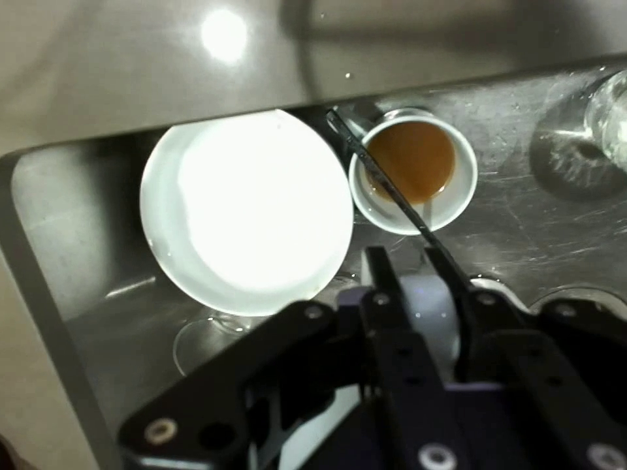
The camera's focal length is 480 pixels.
How far is pixel x=347, y=165 from me, looking through this camera?
(a) 21.7 cm
(b) 35.5 cm
(c) 13.3 cm
Answer: b
ok so pixel x=302, y=96 and the mug at pixel x=429, y=313, which one is further away from the camera in this shot
(a) the mug at pixel x=429, y=313
(b) pixel x=302, y=96
Answer: b
between pixel x=441, y=215 and pixel x=609, y=449 which is further from camera
(a) pixel x=441, y=215
(b) pixel x=609, y=449
Answer: a
So how far away from us is pixel x=14, y=237 in this picture?
(a) 55.2 cm
(b) 6.4 cm
(c) 26.9 cm
(d) 13.1 cm
Answer: c
I want the one farther from the camera, pixel x=178, y=76 or pixel x=93, y=207.
(a) pixel x=93, y=207
(b) pixel x=178, y=76
Answer: a
Measure the straight-line distance from the mug at pixel x=429, y=313 to pixel x=347, y=165.
(a) 15.0 cm
(b) 23.6 cm
(c) 6.1 cm
(d) 9.5 cm
Answer: b
